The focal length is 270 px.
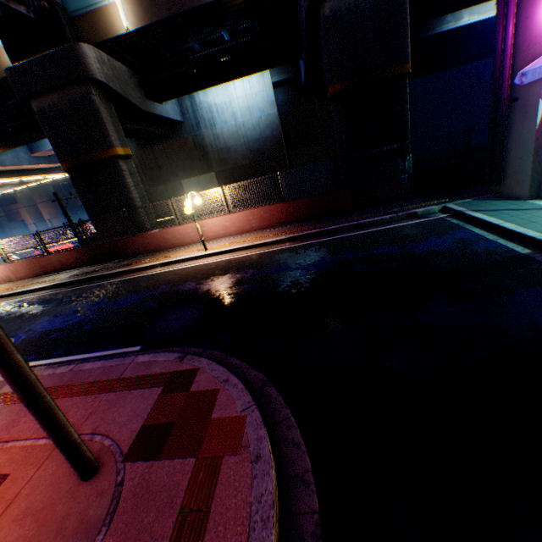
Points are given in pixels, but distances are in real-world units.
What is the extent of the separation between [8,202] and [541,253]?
84.8 metres

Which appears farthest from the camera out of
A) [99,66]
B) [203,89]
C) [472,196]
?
[203,89]

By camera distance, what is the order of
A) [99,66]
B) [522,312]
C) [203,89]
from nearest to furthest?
[522,312]
[99,66]
[203,89]

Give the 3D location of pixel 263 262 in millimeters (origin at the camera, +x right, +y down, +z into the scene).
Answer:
(-245, -302, 9219)

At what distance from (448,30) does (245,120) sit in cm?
1460

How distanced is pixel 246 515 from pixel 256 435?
765 mm

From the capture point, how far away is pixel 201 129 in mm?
21234

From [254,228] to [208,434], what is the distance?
10049 mm

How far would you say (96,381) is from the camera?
15.9 ft

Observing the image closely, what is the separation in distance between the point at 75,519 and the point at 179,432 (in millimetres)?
1189

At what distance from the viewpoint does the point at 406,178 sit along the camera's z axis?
1126 cm

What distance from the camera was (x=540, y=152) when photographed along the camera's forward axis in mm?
7609

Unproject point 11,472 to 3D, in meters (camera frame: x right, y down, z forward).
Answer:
(-3.36, 2.60, 3.51)

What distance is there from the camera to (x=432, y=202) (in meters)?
10.3

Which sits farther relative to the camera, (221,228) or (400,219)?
(221,228)

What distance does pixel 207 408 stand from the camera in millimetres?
3701

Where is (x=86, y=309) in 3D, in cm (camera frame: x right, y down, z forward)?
(-610, 128, 898)

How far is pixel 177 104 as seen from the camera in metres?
20.3

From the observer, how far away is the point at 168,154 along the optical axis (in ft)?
72.8

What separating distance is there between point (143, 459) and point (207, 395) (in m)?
1.02

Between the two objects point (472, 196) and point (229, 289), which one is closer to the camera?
point (229, 289)

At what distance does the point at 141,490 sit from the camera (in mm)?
2896

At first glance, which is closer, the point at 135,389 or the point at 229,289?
the point at 135,389
